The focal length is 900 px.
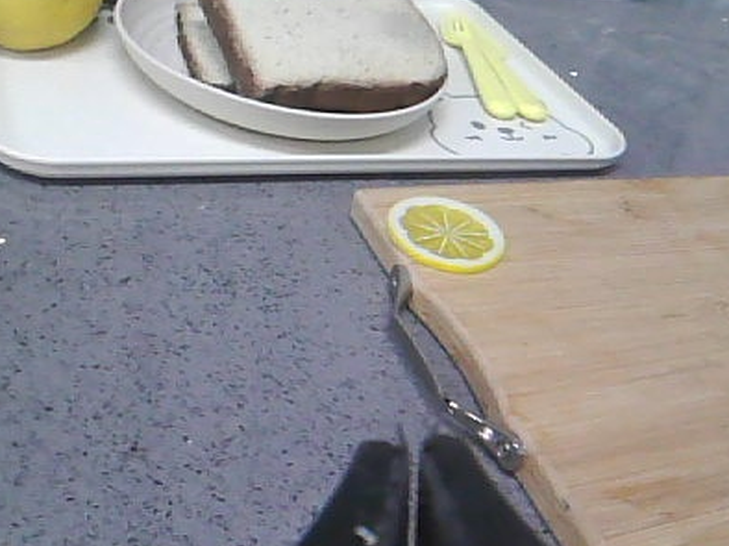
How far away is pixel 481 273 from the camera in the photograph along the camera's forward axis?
1.348 feet

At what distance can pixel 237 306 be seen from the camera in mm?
385

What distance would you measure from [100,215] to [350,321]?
125mm

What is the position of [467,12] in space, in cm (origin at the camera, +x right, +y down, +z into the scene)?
(8.1, -20.6, 71.8)

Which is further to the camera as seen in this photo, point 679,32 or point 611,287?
point 679,32

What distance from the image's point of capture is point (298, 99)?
482 millimetres

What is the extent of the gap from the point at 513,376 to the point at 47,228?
210 millimetres

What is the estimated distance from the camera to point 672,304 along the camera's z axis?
0.424 meters

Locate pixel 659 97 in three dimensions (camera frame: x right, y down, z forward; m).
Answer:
(0.227, -0.135, 0.692)

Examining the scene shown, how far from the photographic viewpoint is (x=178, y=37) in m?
0.576

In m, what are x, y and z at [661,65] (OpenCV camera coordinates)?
(0.248, -0.173, 0.751)

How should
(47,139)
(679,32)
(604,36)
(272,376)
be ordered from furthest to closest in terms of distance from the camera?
1. (679,32)
2. (604,36)
3. (47,139)
4. (272,376)

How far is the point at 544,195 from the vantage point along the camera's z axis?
486mm

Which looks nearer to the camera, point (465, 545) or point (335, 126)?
point (465, 545)

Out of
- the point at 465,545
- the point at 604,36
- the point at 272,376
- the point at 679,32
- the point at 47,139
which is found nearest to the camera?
the point at 465,545

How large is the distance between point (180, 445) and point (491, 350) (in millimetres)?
128

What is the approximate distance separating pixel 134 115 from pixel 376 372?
8.50 inches

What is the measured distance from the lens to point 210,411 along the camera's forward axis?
33.4 centimetres

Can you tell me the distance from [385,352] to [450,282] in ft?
0.152

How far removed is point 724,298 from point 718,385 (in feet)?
0.244

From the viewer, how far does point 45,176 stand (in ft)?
1.419

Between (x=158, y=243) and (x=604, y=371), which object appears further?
(x=158, y=243)

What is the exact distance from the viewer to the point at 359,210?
0.447 meters
